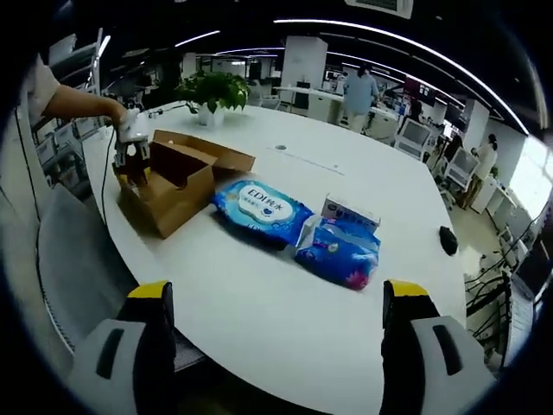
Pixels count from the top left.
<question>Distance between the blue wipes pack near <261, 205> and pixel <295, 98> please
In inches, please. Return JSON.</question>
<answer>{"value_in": 193.4}</answer>
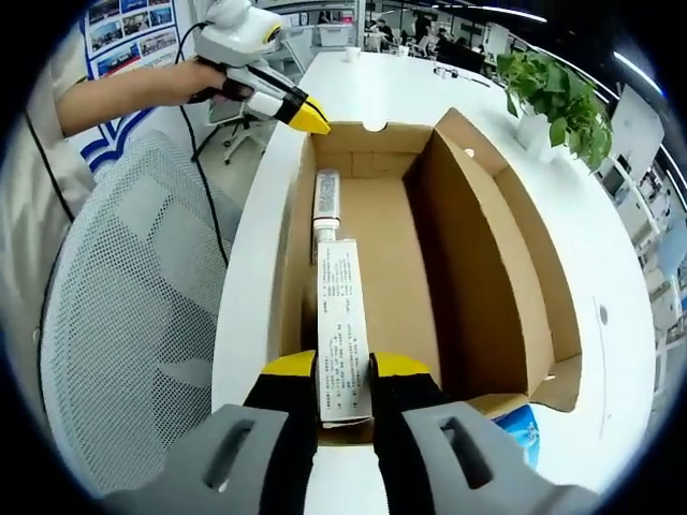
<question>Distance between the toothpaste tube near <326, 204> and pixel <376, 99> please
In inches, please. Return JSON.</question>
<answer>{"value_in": 17.0}</answer>
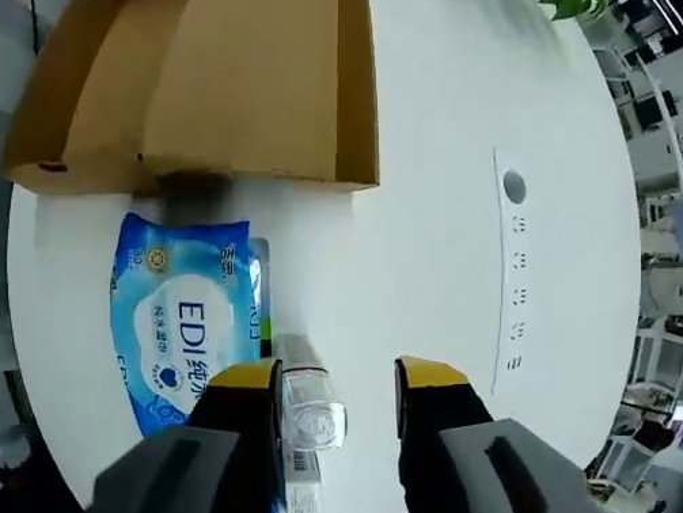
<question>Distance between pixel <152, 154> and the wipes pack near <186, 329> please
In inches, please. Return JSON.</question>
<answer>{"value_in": 4.4}</answer>
